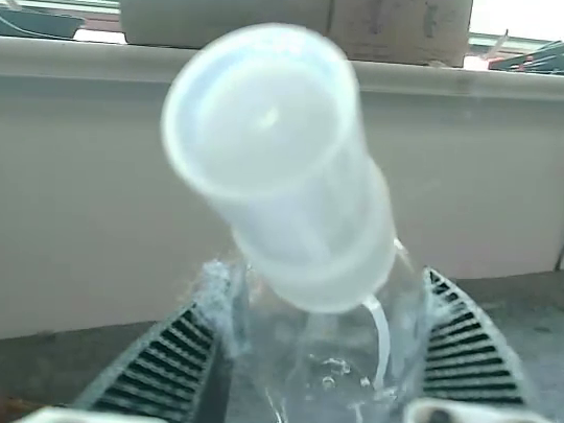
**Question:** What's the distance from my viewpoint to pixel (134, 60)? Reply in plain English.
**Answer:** Measured from the camera, pixel (134, 60) is 38.7cm away.

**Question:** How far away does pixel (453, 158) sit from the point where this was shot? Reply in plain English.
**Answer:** In camera coordinates, pixel (453, 158) has a depth of 56.7cm.

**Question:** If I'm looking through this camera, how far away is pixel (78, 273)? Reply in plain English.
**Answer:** In this image, the depth of pixel (78, 273) is roughly 44.9cm.

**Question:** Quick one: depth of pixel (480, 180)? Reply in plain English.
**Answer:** The distance between the lens and pixel (480, 180) is 59.0cm.

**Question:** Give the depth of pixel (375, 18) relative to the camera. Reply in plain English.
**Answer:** The distance between the lens and pixel (375, 18) is 52.9cm.

